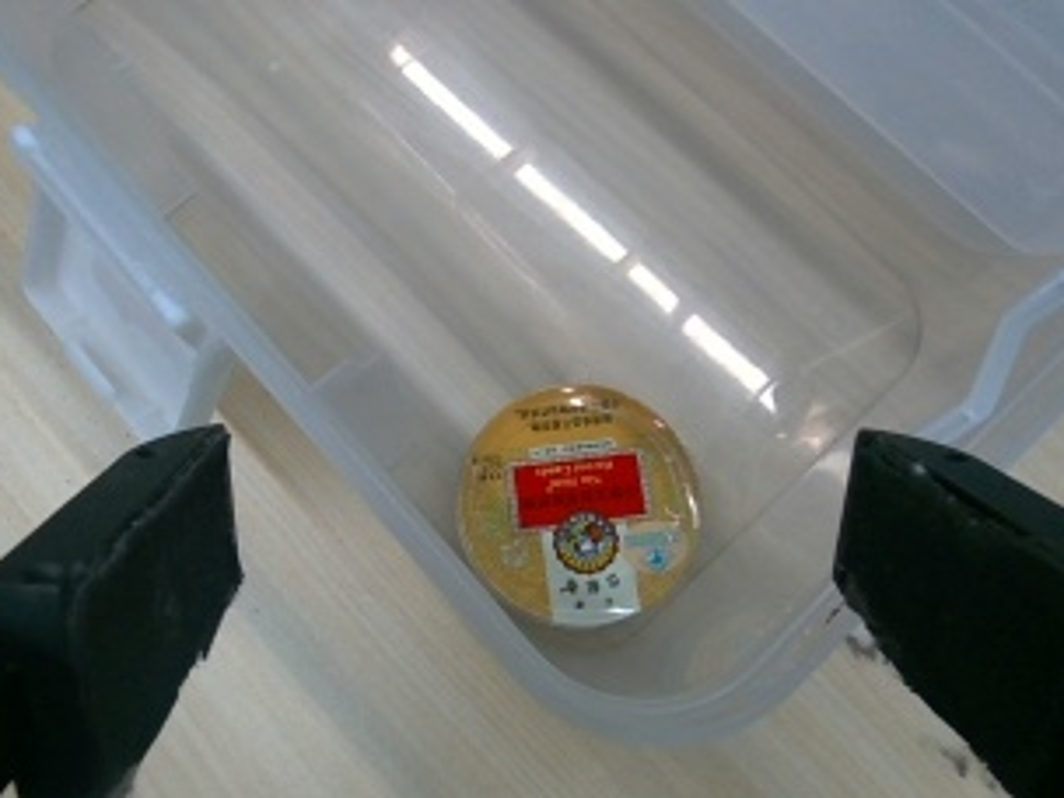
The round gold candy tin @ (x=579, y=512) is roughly 6.7 cm across.
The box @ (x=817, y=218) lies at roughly 26.5 cm from the camera.
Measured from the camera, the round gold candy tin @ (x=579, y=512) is 21.4 cm away.
